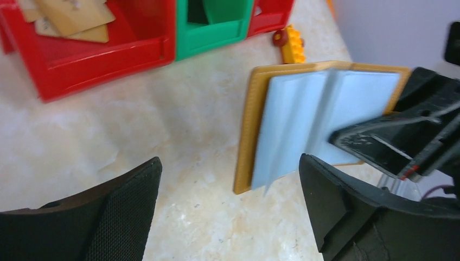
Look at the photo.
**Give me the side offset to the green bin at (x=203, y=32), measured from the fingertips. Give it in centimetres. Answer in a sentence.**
The lateral move that lines the hand up with the green bin at (x=203, y=32) is 3.3 cm left.

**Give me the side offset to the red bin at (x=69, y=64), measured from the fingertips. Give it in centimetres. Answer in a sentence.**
The lateral move that lines the hand up with the red bin at (x=69, y=64) is 12.0 cm left.

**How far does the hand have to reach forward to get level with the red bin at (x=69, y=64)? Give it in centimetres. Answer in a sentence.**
In the gripper's forward direction, the gap from the tips to the red bin at (x=69, y=64) measures 6.4 cm.

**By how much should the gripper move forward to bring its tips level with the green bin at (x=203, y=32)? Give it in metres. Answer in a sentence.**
Along where the gripper points, the separation between its tips and the green bin at (x=203, y=32) is 0.164 m.

